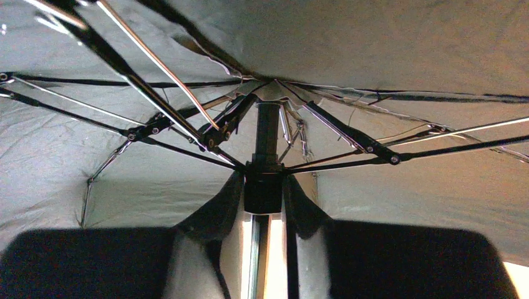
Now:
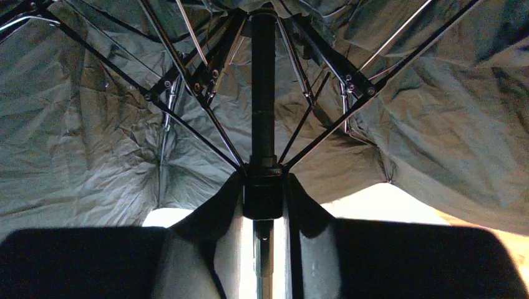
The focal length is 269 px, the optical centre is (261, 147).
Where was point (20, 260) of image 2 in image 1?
on the gripper
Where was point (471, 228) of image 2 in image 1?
on the gripper
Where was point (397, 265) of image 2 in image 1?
on the gripper
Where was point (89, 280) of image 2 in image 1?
on the gripper
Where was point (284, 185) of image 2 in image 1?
on the gripper
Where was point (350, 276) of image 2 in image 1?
on the gripper
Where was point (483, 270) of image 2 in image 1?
on the gripper
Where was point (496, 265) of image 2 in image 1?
on the gripper
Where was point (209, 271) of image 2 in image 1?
on the gripper
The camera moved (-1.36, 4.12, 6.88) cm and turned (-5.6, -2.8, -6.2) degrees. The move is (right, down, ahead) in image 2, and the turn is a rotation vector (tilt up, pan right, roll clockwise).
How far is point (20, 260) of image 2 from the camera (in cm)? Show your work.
In image 1: it moves with the camera, so can't triangulate
Depth ≈ 3.2 cm
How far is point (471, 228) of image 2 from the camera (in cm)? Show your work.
In image 1: it moves with the camera, so can't triangulate
Depth ≈ 3.4 cm
